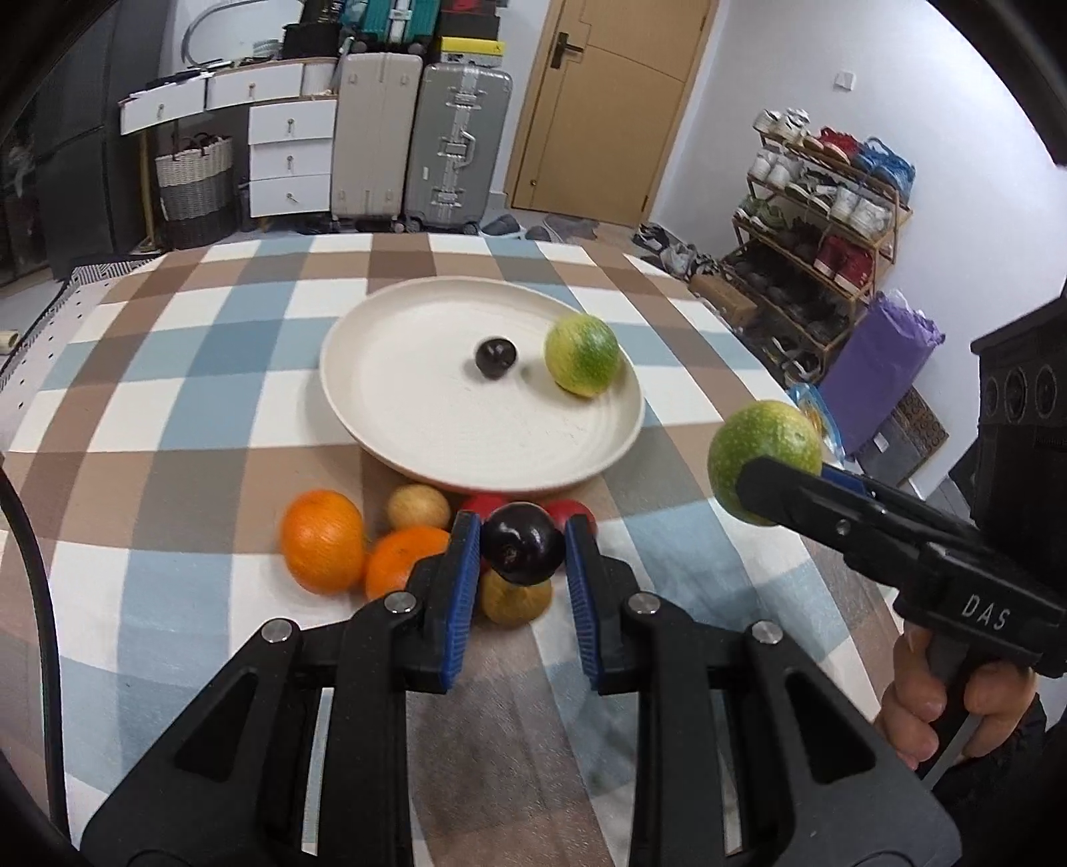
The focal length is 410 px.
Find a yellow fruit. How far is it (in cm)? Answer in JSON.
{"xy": [413, 504], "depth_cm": 18.5}
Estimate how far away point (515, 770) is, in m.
0.125
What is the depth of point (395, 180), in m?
1.499
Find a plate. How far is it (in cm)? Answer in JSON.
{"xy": [405, 387], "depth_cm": 27.2}
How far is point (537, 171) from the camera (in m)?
2.231
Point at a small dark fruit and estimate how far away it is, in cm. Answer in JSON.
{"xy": [520, 537], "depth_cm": 12.1}
